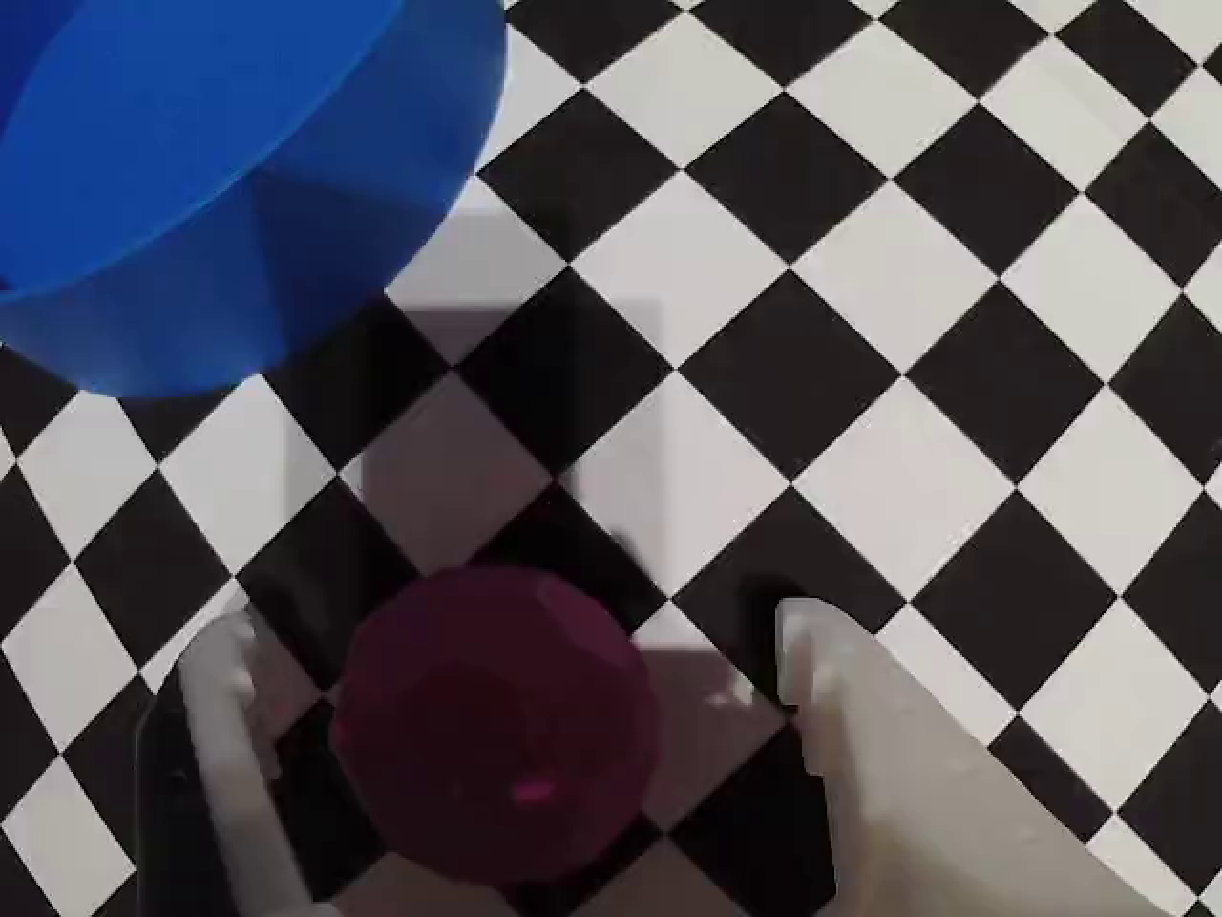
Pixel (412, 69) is 3.0 cm above the table.
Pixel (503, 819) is 2.4 cm above the table.
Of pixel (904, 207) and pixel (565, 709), pixel (904, 207) is lower.
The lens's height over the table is 12.3 cm.
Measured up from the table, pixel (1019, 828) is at 4.4 cm.
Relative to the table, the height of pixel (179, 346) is 1.6 cm.
